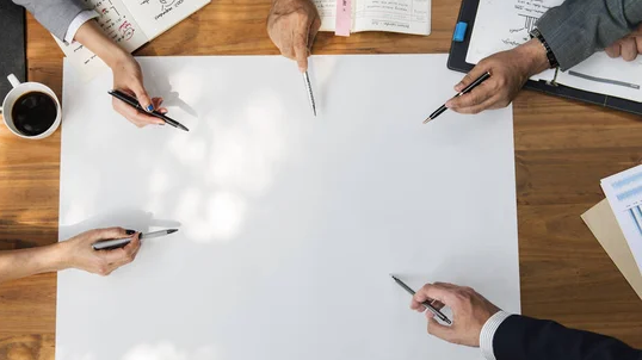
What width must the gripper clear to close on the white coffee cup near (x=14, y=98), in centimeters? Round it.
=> It measures about 9 centimeters.
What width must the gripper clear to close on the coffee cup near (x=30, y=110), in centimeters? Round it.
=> It measures about 9 centimeters.
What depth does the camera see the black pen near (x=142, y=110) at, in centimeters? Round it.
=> That's 146 centimeters.
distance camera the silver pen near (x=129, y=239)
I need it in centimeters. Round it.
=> Estimated at 144 centimeters.
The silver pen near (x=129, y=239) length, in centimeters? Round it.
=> That's around 13 centimeters.
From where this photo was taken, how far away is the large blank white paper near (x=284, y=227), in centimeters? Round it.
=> 147 centimeters from the camera.
